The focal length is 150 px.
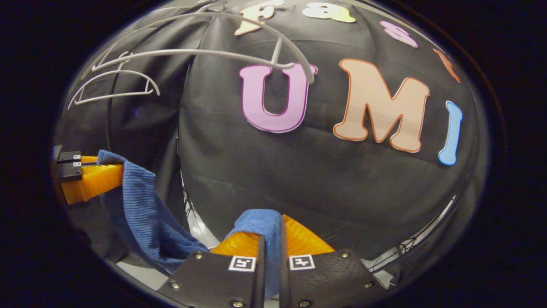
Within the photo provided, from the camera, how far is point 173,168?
0.596 meters

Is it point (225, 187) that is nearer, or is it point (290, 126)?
point (290, 126)

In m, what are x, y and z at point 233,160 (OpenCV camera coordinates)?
(-0.157, 0.027, 0.548)

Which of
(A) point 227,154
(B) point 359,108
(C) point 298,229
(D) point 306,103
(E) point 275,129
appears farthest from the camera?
(A) point 227,154

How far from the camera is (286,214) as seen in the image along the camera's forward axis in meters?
0.534

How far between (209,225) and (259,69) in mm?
971

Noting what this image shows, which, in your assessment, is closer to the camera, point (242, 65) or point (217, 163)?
point (242, 65)

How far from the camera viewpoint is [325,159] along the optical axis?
442mm

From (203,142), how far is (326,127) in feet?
1.620

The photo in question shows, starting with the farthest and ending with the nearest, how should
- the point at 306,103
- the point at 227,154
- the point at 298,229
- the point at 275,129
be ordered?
the point at 227,154
the point at 275,129
the point at 306,103
the point at 298,229

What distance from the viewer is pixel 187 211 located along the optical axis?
74.4 centimetres

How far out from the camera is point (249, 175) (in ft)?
1.781

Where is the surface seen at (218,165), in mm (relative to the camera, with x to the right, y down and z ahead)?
(-230, 52, 575)

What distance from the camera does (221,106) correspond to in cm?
51.4

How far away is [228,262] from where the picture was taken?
0.054 meters

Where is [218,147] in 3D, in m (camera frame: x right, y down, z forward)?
(-0.224, -0.029, 0.556)

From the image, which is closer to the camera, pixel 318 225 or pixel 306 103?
pixel 306 103

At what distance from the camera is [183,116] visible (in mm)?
563

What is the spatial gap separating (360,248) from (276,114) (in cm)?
79.0

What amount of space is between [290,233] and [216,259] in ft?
0.201

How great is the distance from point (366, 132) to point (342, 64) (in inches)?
9.84

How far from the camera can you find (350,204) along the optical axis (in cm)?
44.1

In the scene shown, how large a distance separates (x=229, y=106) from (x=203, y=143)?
0.706 feet
